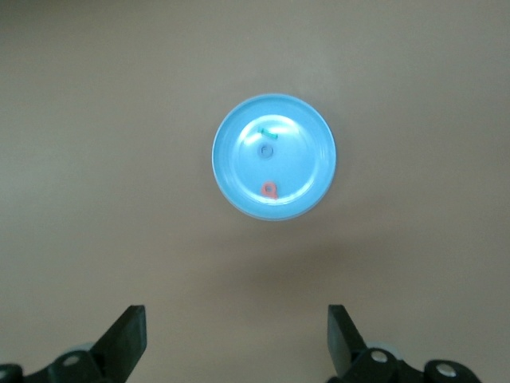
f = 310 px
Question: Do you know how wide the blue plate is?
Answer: Close to 19.6 centimetres.

